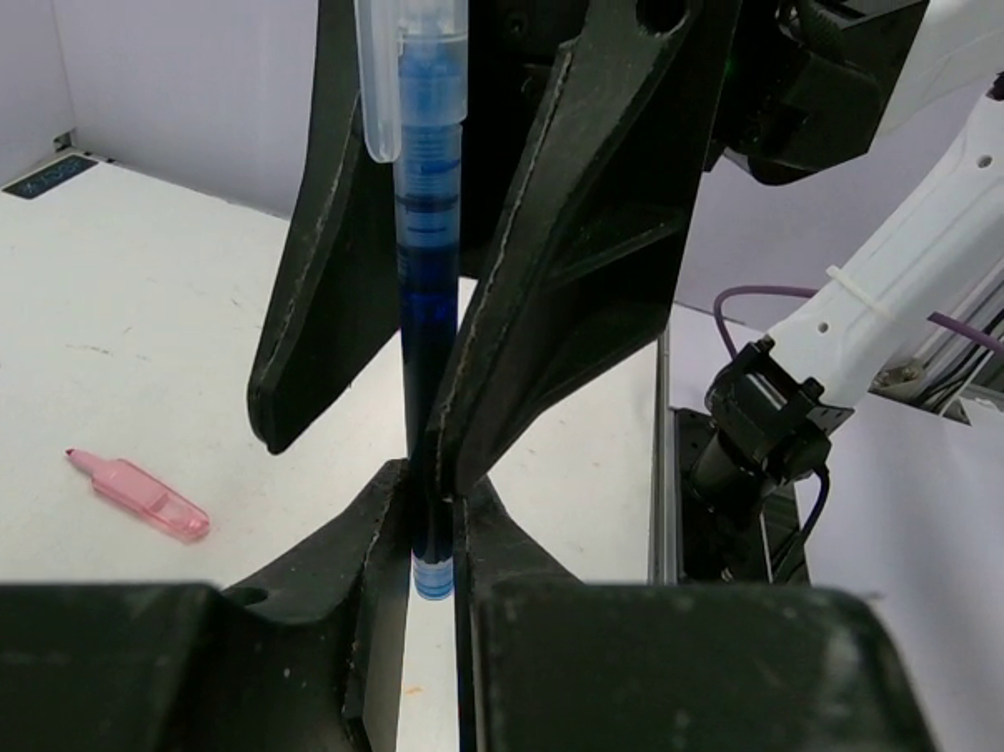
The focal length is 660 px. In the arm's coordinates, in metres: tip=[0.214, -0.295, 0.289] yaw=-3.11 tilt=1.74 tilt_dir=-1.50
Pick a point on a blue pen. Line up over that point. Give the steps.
Blue pen: pixel (410, 40)
Spot straight below the gripper: (435, 478)
Offset right in the image ≈ -0.019 m
Offset up in the image ≈ -0.005 m, ignoring height (the point only appears above the landing spot because of the viewpoint)
Image right, in the arm's axes = (cos(yaw), sin(yaw)) = (cos(-3.11), sin(-3.11)) = (-1.000, -0.032)
Image up, in the arm's axes = (-sin(yaw), cos(yaw)) = (0.032, -1.000)
Move = offset right × image right + offset up × image up = -0.019 × (-1.000, -0.032) + (-0.005) × (0.032, -1.000) = (0.019, 0.006) m
Target = tip + move = (0.214, -0.295) + (0.019, 0.006) = (0.233, -0.289) m
Distance to move = √(0.019² + 0.006²) = 0.01992 m
Lined up to begin with (within 0.02 m)? 0.01992 < 0.02, so yes
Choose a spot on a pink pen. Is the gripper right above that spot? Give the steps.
Pink pen: pixel (122, 481)
Spot straight below the gripper: (435, 478)
Offset right in the image ≈ -0.178 m
Offset up in the image ≈ 0.193 m
Image right, in the arm's axes = (cos(yaw), sin(yaw)) = (cos(-3.11), sin(-3.11)) = (-1.000, -0.032)
Image up, in the arm's axes = (-sin(yaw), cos(yaw)) = (0.032, -1.000)
Move = offset right × image right + offset up × image up = -0.178 × (-1.000, -0.032) + 0.193 × (0.032, -1.000) = (0.184, -0.187) m
Target = tip + move = (0.214, -0.295) + (0.184, -0.187) = (0.398, -0.482) m
Distance to move = √(0.184² + (-0.187)²) = 0.262 m
Lined up (within 0.02 m)? 0.262 ≥ 0.02, so no
